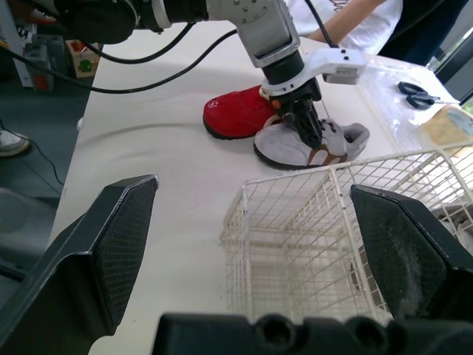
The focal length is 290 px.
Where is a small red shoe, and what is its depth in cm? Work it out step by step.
Position in the image: (237, 115)
Opposite edges: (233, 92), (244, 137)
Apparent span = sqrt((244 - 233)**2 + (137 - 92)**2) = 46 px
Actual span ~ 6.6 cm
Distance from the camera = focal length * actual span / apparent span = 290 * 6.6 / 46 = 41.6 cm
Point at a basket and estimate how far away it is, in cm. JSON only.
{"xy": [291, 240], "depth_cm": 31.1}
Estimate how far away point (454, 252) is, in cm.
6.0
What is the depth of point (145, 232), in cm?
8.8
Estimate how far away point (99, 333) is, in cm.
6.6
